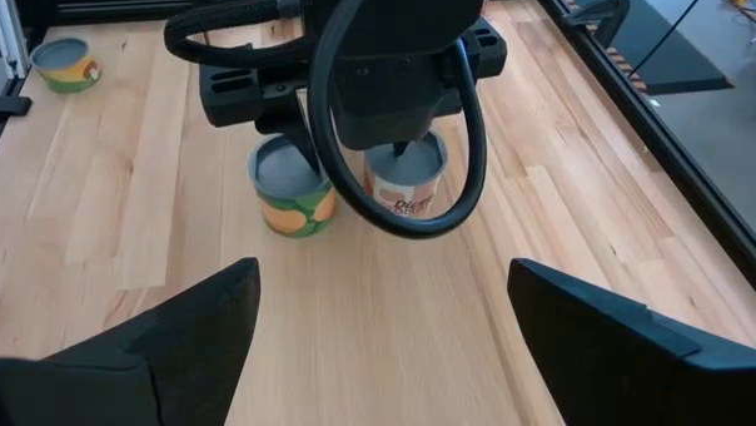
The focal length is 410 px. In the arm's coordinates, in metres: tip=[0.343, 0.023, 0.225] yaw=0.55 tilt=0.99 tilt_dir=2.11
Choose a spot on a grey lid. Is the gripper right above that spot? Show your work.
Grey lid: at (409, 169)
Going straight down, the gripper lands at: (360, 419)
Error right in the image ≈ 0.034 m
Error up in the image ≈ 0.157 m
Image right, in the arm's axes = (cos(yaw), sin(yaw)) = (cos(0.55), sin(0.55)) = (0.853, 0.523)
Image up, in the arm's axes = (-sin(yaw), cos(yaw)) = (-0.523, 0.853)
Move = error right × image right + error up × image up = 0.034 × (0.853, 0.523) + 0.157 × (-0.523, 0.853) = (-0.053, 0.152) m
New position = tip + move = (0.343, 0.023) + (-0.053, 0.152) = (0.290, 0.175) m
Length of the move = √((-0.053)² + 0.152²) = 0.161 m
Lined up (within 0.02 m)? 0.161 ≥ 0.02, so no
